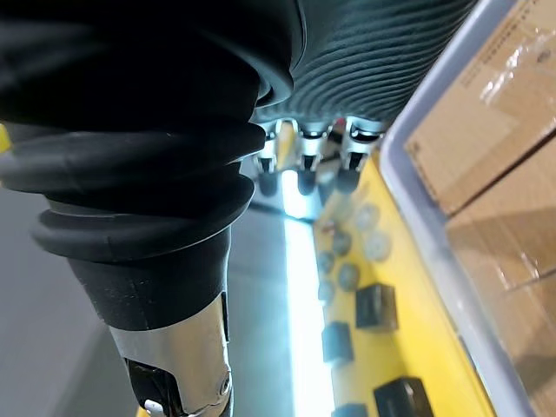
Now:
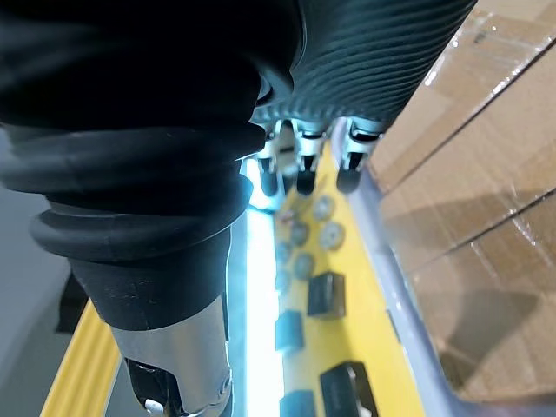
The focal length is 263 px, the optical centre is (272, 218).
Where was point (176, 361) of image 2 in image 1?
on the gripper
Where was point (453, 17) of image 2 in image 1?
on the gripper
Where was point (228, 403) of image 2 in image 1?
on the gripper
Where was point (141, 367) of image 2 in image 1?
on the gripper
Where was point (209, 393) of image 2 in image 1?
on the gripper
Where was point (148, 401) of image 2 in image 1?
on the gripper
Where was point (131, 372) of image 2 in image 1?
on the gripper
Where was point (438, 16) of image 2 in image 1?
on the gripper
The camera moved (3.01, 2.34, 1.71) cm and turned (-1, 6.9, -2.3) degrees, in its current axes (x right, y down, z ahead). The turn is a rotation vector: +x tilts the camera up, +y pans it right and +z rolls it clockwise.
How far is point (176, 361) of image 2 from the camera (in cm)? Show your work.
In image 1: it moves with the camera, so can't triangulate
Estimated depth ≈ 7.3 cm
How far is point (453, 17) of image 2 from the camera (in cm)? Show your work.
In image 1: it moves with the camera, so can't triangulate
Estimated depth ≈ 6.6 cm
